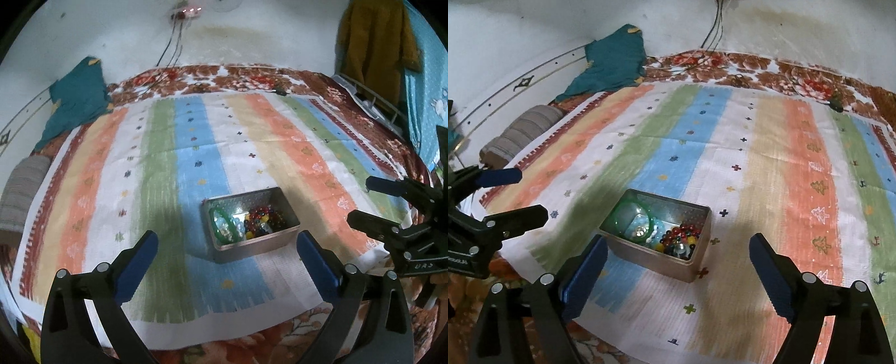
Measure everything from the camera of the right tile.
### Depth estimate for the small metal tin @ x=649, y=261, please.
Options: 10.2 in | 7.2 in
10.2 in

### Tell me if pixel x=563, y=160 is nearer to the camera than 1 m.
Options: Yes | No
Yes

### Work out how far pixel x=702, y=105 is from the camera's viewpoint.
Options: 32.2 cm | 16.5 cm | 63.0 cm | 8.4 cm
63.0 cm

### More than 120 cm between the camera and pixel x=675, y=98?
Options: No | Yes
No

